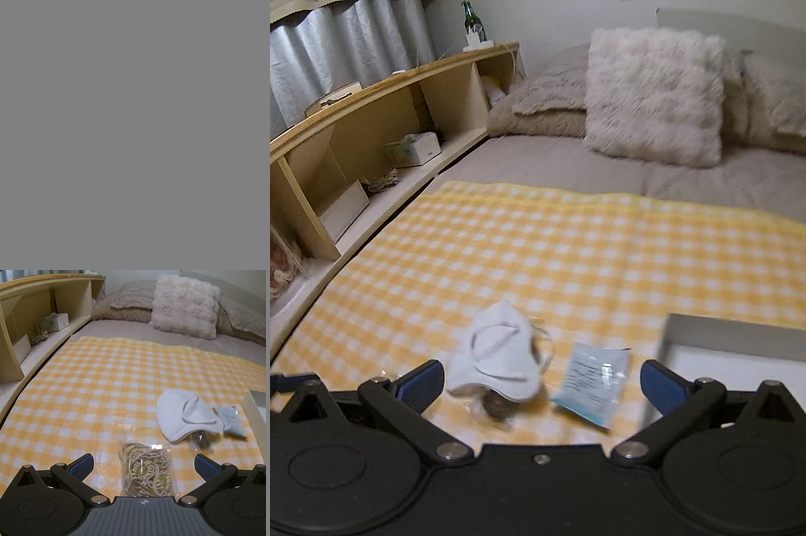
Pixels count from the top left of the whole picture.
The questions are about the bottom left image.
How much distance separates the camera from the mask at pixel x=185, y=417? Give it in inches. 10.3
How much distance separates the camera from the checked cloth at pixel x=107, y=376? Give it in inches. 15.2
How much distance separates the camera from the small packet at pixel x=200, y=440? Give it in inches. 9.8
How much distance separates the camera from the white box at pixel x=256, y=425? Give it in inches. 10.2
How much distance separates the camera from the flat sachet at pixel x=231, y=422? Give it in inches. 11.3
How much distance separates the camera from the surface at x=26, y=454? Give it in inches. 8.4
